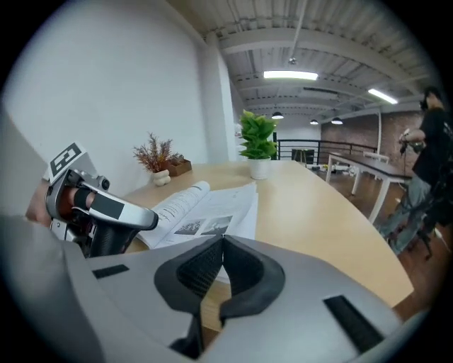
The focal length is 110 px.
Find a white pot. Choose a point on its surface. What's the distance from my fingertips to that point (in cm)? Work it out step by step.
Where the fingertips would meet: at (217, 233), depth ≈ 10.7 cm
White pot: at (260, 166), depth ≈ 44.4 cm
Forward = object depth - fingertip depth = 44.4 - 10.7 = 33.7 cm
Right of the fingertips ≈ 16.0 cm
Down from the fingertips ≈ -12.4 cm
Distance = √(forward² + right² + down²) = √(33.7² + 16.0² + (-12.4)²) = 39.3 cm
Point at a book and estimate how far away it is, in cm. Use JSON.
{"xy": [195, 212], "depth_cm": 26.5}
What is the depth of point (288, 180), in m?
0.423
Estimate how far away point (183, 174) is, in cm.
76.5
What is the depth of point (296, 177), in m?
0.441
